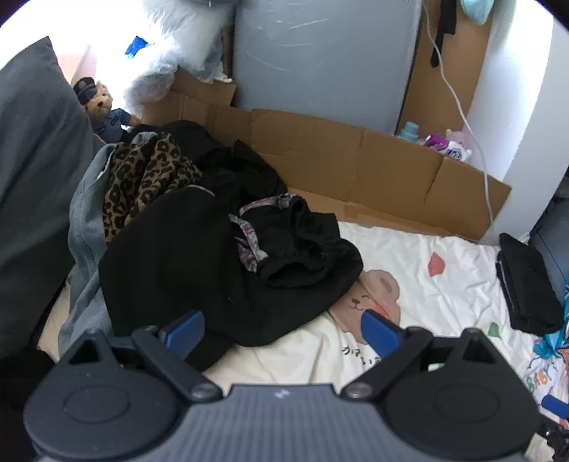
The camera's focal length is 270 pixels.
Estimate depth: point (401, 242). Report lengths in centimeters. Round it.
60

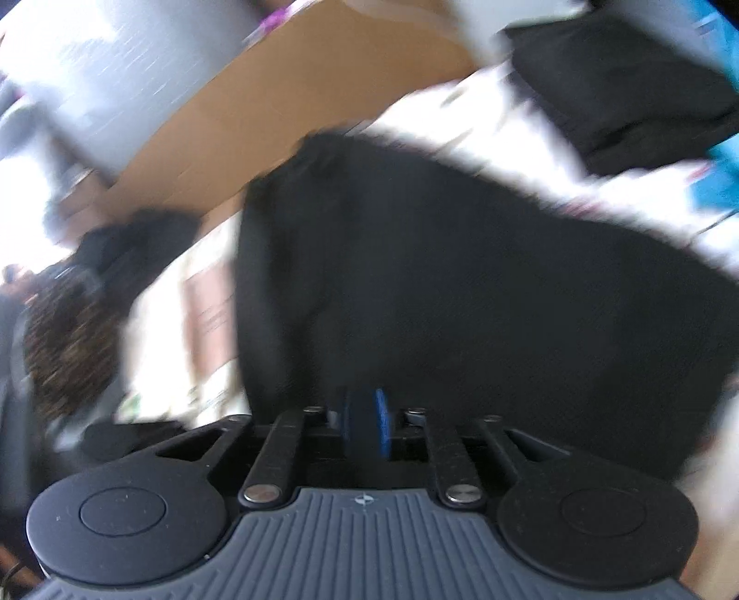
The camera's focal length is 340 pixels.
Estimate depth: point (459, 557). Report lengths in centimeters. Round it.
4

